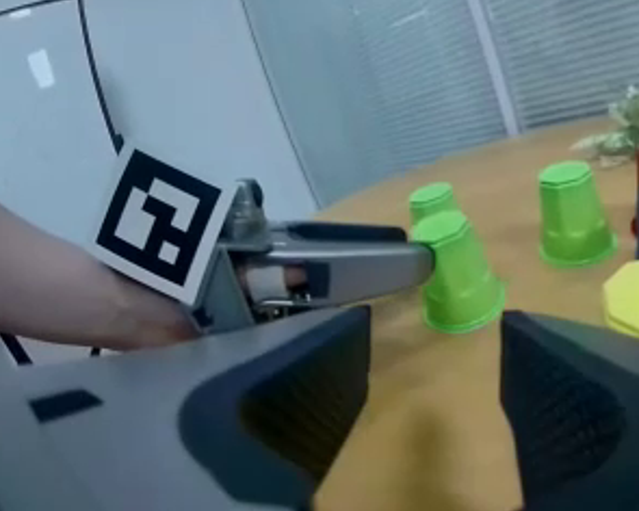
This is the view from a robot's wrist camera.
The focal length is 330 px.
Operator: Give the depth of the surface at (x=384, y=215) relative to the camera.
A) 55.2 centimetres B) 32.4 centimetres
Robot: A) 55.2 centimetres
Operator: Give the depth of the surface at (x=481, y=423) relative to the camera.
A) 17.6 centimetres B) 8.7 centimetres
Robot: A) 17.6 centimetres
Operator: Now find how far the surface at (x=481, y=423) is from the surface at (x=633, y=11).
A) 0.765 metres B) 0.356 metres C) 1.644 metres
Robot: A) 0.765 metres
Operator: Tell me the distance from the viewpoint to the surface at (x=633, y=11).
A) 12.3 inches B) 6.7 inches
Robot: A) 12.3 inches
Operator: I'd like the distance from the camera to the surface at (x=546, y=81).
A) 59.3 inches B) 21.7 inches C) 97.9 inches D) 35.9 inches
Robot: B) 21.7 inches
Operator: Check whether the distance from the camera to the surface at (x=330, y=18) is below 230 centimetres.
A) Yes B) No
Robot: A) Yes
